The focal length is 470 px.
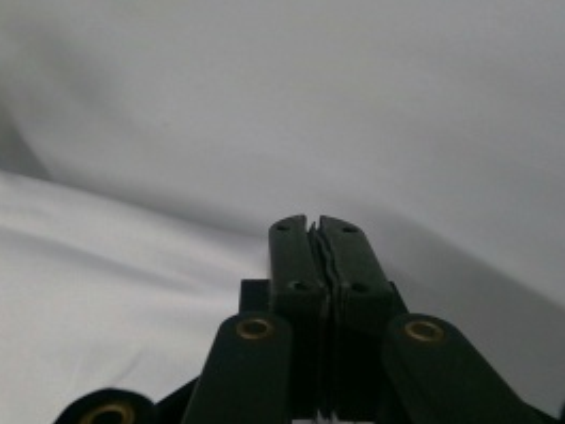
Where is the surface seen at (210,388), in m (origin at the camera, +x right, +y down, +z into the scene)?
(-0.010, 0.023, 0.061)

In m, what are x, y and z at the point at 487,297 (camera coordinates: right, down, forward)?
(0.049, 0.021, 0.113)

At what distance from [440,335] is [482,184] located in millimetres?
68

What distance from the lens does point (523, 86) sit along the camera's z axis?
0.437 feet

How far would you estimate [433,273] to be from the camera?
0.398ft

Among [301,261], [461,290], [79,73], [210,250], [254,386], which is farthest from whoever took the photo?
[79,73]

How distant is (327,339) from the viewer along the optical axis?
80mm

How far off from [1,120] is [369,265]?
0.268 metres

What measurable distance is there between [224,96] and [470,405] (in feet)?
0.502

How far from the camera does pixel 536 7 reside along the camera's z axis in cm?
14.2

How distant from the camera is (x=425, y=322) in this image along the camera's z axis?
0.074m

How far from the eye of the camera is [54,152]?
0.225 meters

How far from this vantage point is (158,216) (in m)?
0.168

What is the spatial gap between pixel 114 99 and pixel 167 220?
0.290 feet

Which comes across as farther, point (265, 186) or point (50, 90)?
point (50, 90)

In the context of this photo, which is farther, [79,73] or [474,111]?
[79,73]

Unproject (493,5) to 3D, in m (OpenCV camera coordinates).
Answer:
(0.067, -0.065, 0.149)

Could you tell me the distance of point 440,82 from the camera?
0.146m

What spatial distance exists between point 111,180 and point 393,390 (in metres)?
0.161

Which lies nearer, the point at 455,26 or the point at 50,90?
the point at 455,26

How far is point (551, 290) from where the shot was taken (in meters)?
0.108

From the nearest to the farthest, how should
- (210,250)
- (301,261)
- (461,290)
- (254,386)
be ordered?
(254,386), (301,261), (461,290), (210,250)
